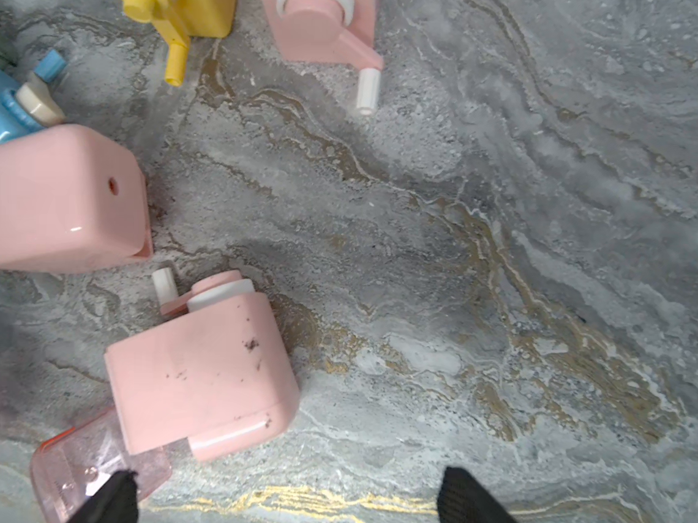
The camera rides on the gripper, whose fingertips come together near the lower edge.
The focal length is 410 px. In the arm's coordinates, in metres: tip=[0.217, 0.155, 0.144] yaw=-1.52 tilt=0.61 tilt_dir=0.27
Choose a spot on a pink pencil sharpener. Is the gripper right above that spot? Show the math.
Pink pencil sharpener: pixel (200, 365)
Spot straight below the gripper: (330, 392)
Offset right in the picture ≈ -0.056 m
Offset up in the picture ≈ 0.018 m
Picture right, in the arm's axes = (cos(yaw), sin(yaw)) = (cos(-1.52), sin(-1.52)) = (0.051, -0.999)
Picture up, in the arm's axes = (-sin(yaw), cos(yaw)) = (0.999, 0.051)
Move = offset right * picture right + offset up * picture up = -0.056 * (0.051, -0.999) + 0.018 * (0.999, 0.051) = (0.015, 0.057) m
Target = tip + move = (0.217, 0.155) + (0.015, 0.057) = (0.232, 0.212) m
Distance to move = sqrt(0.015^2 + 0.057^2) = 0.059 m
Lined up (within 0.02 m)? 0.059 >= 0.02, so no
